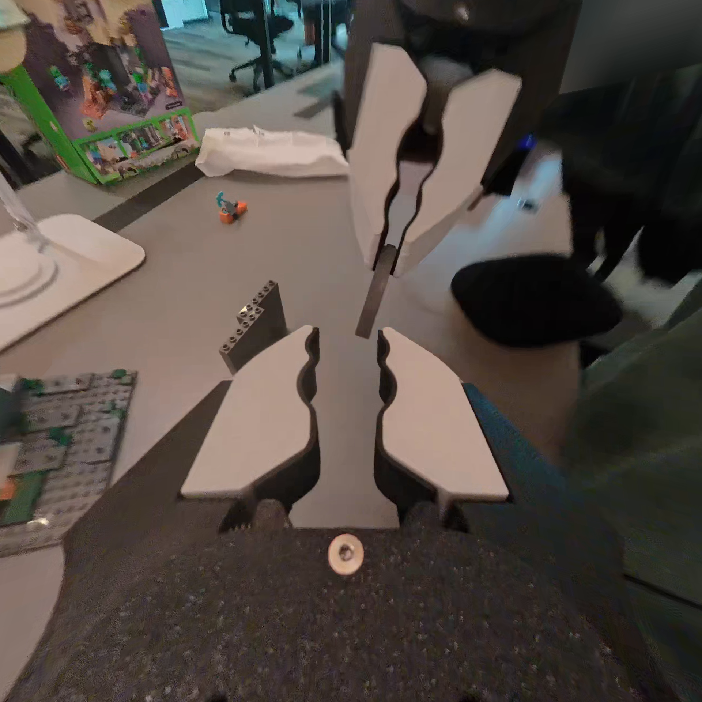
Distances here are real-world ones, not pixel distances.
Measured point to point, the point at <442, 183> and the point at <225, 51> are 541.0 cm apart.
The picture puts the point at <225, 51> at a depth of 371.8 cm.
The point at <0, 694> sits 15.4 cm from the camera.
The point at <291, 42> has a depth from the camera of 402.2 cm.
Going straight from the point at <134, 228> to the point at <0, 694> covers 42.3 cm.
The depth at the point at <591, 445> is 21.3 cm.
